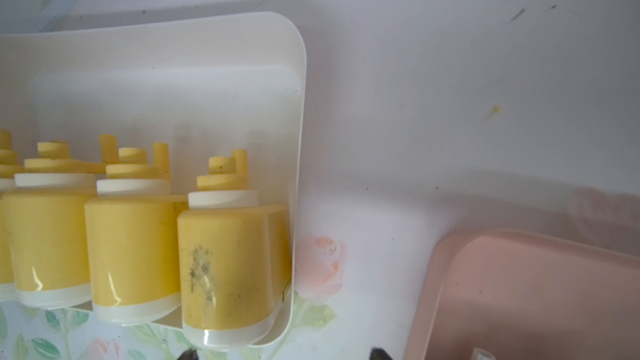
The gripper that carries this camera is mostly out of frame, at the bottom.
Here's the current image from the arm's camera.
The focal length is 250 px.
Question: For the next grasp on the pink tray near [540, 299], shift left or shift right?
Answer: right

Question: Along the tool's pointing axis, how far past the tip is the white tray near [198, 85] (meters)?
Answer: 0.152 meters

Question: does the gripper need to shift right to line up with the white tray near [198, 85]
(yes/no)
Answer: no

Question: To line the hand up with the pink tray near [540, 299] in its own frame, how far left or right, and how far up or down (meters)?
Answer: 0.162 meters right, then 0.027 meters down

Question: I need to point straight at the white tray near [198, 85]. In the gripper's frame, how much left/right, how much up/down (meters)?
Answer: 0.067 meters left, then 0.084 meters up

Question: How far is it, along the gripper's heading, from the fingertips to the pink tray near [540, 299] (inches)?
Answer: 2.3 inches

